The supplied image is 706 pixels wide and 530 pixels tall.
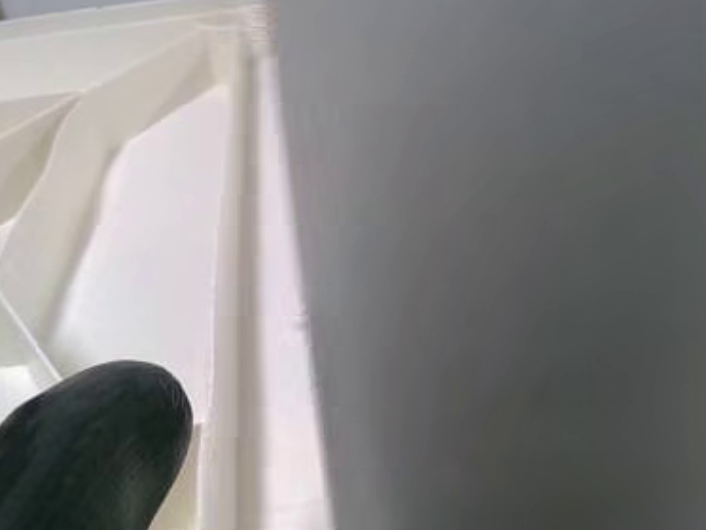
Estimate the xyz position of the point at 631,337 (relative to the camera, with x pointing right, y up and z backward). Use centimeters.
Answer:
(1.6, -0.4, -4.5)

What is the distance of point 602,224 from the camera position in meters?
0.043

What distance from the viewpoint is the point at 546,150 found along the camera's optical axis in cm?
4.2

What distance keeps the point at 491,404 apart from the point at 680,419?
0.012m

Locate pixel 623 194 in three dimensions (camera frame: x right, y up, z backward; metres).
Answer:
(0.015, 0.004, -0.043)

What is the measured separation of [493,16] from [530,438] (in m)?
0.025

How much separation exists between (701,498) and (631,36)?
3.2 cm

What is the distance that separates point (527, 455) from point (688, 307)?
1.3 centimetres

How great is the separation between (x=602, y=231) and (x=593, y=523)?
0.067 feet

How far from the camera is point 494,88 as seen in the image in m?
0.042

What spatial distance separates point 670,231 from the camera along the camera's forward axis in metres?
0.044

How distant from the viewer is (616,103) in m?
0.041

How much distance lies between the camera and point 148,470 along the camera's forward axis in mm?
79

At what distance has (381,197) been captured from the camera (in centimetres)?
4.6

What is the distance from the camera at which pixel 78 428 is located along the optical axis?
7.3 cm

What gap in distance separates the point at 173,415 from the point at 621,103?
64mm

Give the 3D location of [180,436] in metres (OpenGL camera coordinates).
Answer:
(-0.021, -0.020, -0.090)

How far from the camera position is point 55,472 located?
0.219 ft
